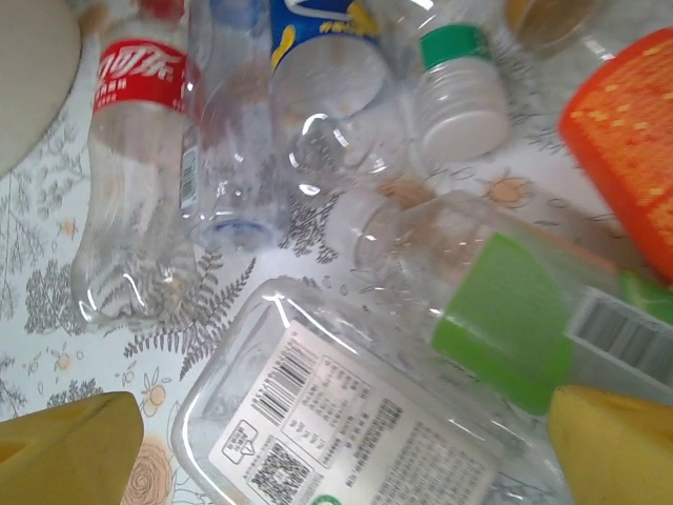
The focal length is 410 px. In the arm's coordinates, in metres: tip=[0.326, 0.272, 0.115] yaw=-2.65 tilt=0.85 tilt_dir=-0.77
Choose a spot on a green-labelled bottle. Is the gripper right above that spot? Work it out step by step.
Green-labelled bottle: pixel (494, 316)
Going straight down, the gripper lands at: (390, 407)
Error right in the image ≈ 0.037 m
Error up in the image ≈ 0.026 m
Image right, in the arm's axes = (cos(yaw), sin(yaw)) = (cos(-2.65), sin(-2.65)) = (-0.882, -0.472)
Image up, in the arm's axes = (-sin(yaw), cos(yaw)) = (0.472, -0.882)
Move = error right × image right + error up × image up = 0.037 × (-0.882, -0.472) + 0.026 × (0.472, -0.882) = (-0.020, -0.040) m
Goal = tip + move = (0.326, 0.272) + (-0.020, -0.040) = (0.306, 0.232) m
Distance to move = √((-0.020)² + (-0.040)²) = 0.045 m
Lined up (within 0.02 m)? 0.045 ≥ 0.02, so no
